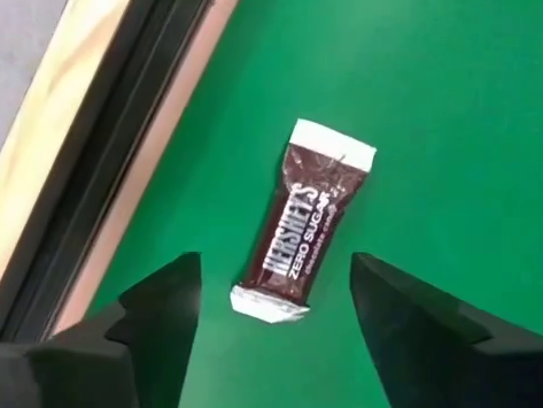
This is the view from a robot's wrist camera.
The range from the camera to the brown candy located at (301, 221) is 5 in.
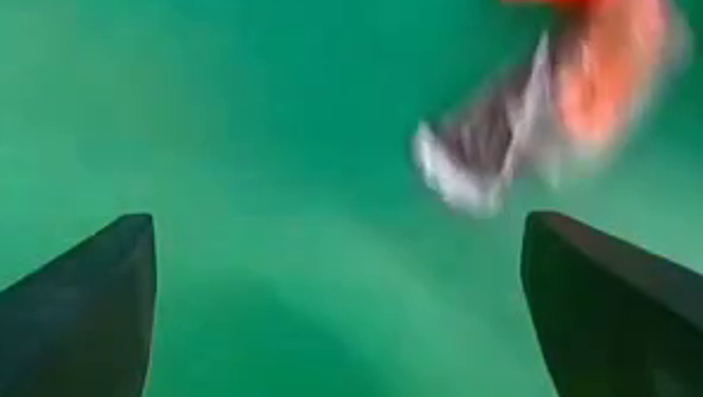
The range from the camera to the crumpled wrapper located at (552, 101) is 9 in.
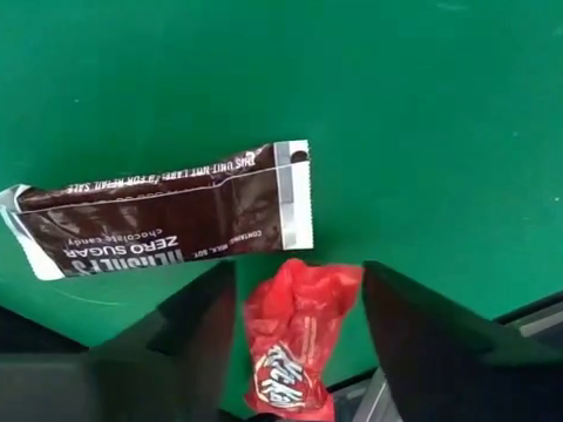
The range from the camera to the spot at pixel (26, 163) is 4 in.
